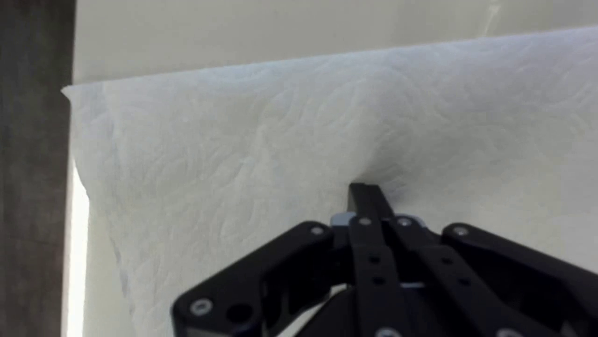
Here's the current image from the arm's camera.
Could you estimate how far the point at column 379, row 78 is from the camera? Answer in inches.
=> about 6.0in
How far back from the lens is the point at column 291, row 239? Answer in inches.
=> about 4.5in
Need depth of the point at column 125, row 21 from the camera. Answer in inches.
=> about 5.5in
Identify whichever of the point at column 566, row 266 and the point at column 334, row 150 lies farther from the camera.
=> the point at column 334, row 150
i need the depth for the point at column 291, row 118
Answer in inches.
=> about 6.2in
